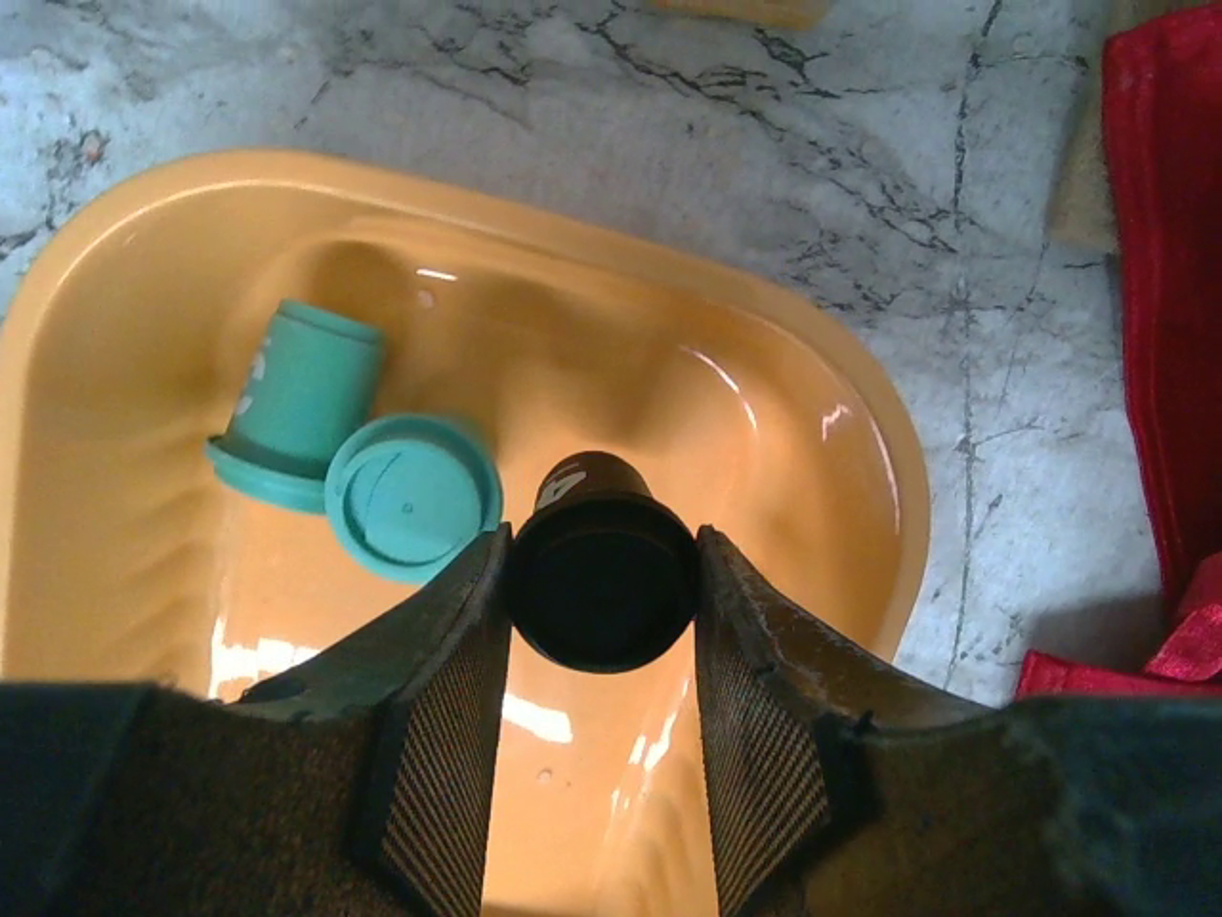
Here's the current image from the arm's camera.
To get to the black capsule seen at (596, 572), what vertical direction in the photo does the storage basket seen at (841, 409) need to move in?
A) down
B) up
A) down
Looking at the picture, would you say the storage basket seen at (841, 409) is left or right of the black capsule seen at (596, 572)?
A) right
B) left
A) right
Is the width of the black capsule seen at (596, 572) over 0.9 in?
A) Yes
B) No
A) Yes
